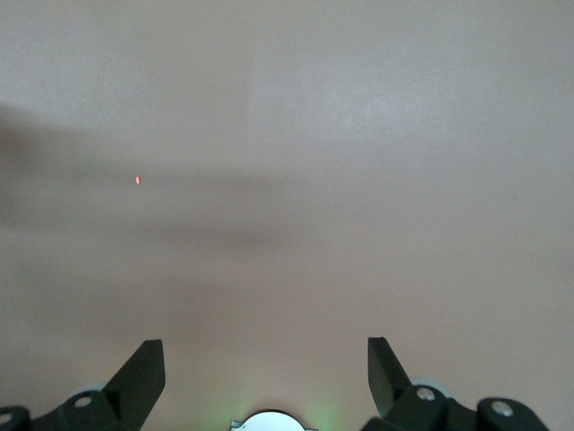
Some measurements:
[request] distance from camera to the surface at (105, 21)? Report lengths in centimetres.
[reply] approx. 56.6 centimetres
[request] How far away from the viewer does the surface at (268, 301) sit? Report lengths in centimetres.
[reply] approx. 66.4 centimetres
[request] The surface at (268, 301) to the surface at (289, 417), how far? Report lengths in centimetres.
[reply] approx. 26.3 centimetres
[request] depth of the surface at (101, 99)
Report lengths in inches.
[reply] approx. 23.4 inches
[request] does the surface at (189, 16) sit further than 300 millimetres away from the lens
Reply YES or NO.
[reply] YES
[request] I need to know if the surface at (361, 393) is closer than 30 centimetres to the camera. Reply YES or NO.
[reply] NO
